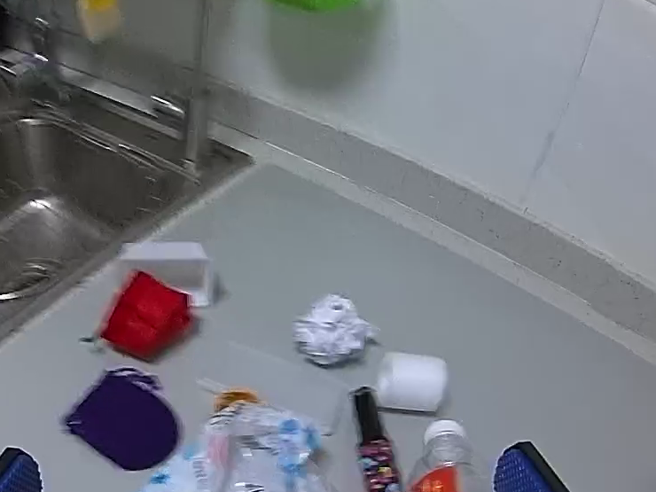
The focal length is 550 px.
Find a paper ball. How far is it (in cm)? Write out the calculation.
Position in the image: (333, 329)
Edges: (310, 308), (353, 362)
Size in the image = sqrt((353 - 310)^2 + (362 - 308)^2) = 69 px
Physical size: about 5.6 cm
Distance from the camera = focal length * physical size / size in the image = 550 * 5.6 / 69 = 44.6 cm
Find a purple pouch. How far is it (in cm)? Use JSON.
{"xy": [123, 426], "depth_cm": 37.3}
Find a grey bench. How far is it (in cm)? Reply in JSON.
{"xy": [531, 364], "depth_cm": 47.2}
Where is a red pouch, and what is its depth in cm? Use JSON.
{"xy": [145, 316], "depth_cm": 40.5}
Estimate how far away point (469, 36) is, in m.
0.475
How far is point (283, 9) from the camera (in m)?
0.572
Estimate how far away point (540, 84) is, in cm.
45.9
